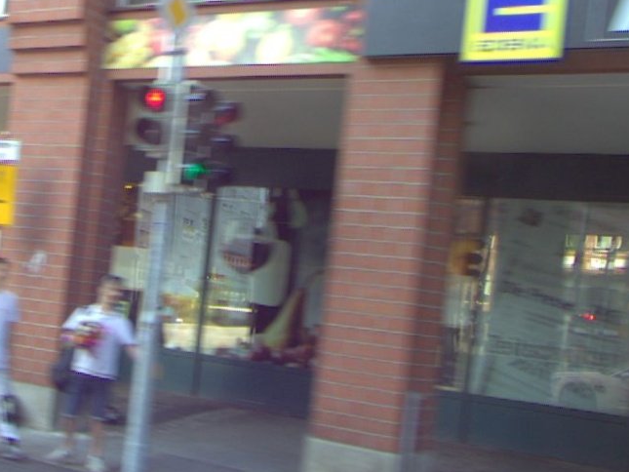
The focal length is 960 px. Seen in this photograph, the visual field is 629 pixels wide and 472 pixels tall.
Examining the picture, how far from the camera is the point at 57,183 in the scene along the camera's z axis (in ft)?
33.0

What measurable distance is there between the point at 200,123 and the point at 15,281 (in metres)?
3.36

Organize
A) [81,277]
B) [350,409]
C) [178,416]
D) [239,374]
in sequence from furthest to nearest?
[239,374] → [178,416] → [81,277] → [350,409]

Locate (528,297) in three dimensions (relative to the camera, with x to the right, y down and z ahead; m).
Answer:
(2.49, 0.74, 12.51)

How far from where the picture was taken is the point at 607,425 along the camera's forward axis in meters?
12.0

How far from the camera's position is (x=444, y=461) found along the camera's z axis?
36.2 ft

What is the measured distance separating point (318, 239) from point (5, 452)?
5972 millimetres

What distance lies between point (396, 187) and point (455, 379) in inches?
179

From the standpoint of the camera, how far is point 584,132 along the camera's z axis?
36.2 ft

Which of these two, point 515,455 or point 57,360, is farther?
point 515,455

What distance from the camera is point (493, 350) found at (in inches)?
494

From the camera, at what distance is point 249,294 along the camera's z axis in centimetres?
1375

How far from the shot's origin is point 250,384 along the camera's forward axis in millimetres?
13569

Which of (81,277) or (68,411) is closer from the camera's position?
(68,411)

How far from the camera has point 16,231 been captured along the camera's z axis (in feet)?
33.3

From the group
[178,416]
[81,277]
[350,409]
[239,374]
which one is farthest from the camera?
[239,374]

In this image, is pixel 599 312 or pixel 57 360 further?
pixel 599 312

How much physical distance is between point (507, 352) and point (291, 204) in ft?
11.1

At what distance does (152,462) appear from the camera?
9080mm

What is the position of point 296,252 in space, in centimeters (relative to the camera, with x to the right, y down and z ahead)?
(-28, 22, 1355)

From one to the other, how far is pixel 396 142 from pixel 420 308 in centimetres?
141

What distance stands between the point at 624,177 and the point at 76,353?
699 cm

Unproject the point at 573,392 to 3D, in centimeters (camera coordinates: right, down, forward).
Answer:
(296, 181, 1222)
